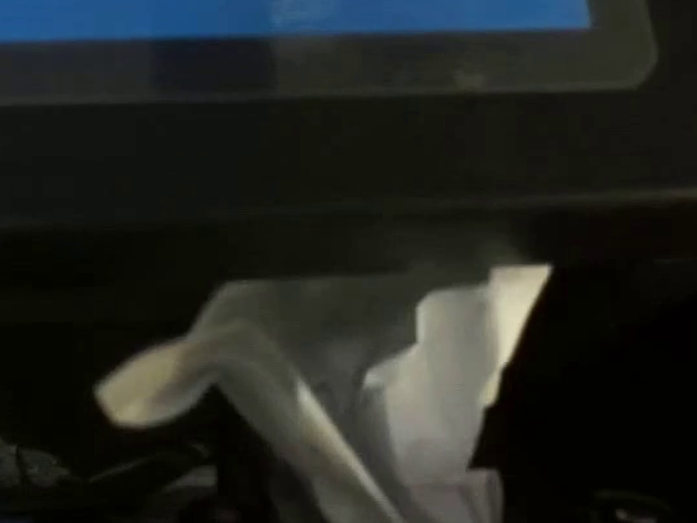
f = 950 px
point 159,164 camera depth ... 111 millimetres
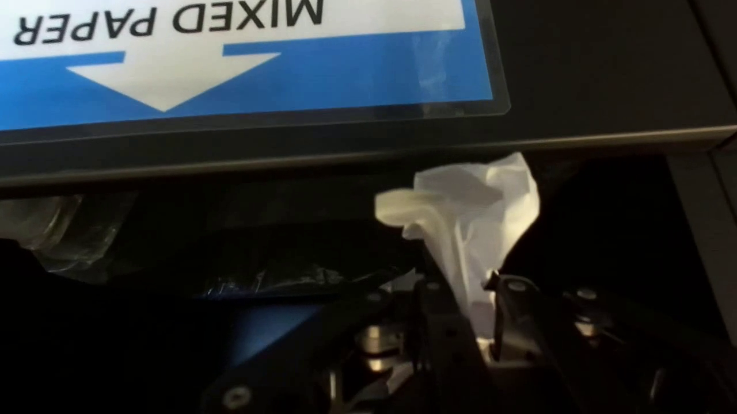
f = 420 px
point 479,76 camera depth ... 191 millimetres
